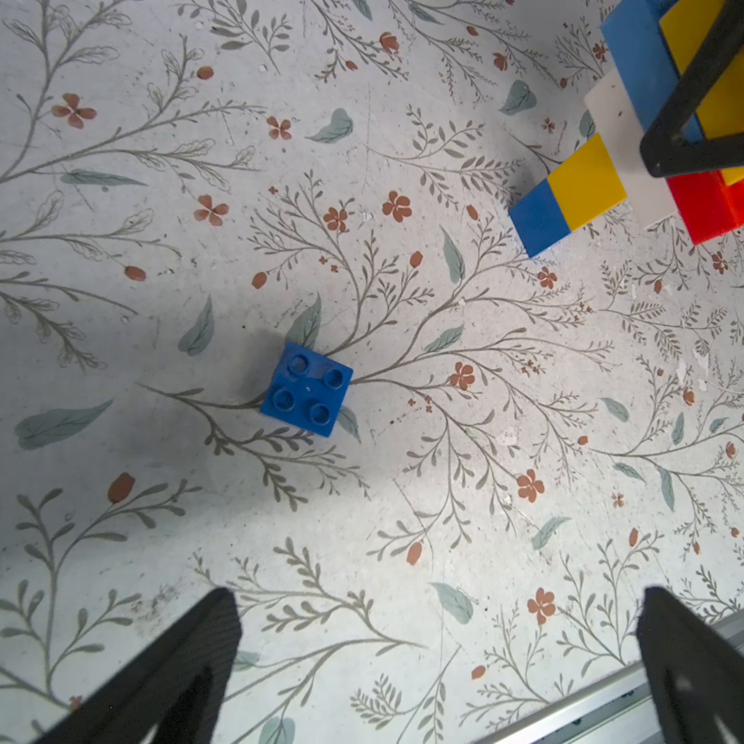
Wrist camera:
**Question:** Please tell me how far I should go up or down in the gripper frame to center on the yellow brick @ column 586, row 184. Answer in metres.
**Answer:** The gripper should go 0.072 m up.

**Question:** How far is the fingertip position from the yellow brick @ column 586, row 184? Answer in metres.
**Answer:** Close to 0.196 m.

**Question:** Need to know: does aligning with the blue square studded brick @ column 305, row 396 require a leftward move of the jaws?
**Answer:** Yes

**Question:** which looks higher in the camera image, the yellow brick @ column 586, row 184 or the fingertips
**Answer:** The yellow brick @ column 586, row 184 is higher in the camera image.

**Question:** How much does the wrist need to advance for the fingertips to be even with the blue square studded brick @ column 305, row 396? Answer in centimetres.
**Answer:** Around 9.6 cm to go.

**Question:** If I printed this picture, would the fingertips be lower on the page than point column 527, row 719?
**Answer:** No.

